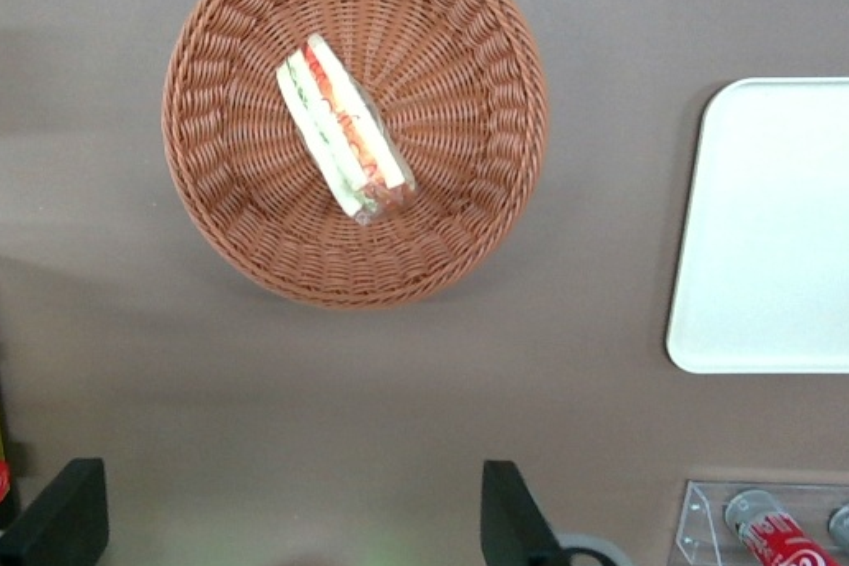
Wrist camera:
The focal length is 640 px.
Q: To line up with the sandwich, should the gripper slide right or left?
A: right
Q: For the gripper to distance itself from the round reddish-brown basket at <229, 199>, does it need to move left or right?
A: right
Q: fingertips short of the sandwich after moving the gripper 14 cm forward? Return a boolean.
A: true
